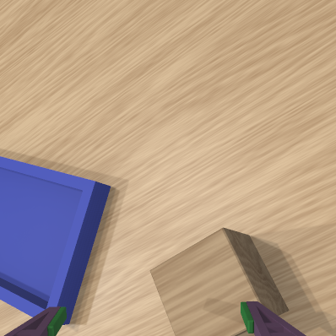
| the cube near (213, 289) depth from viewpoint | 16 centimetres |
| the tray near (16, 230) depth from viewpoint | 28 centimetres |
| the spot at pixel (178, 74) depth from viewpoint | 25 centimetres |
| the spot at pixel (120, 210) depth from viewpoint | 24 centimetres |
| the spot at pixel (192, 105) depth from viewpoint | 24 centimetres |
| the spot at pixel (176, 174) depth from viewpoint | 23 centimetres |
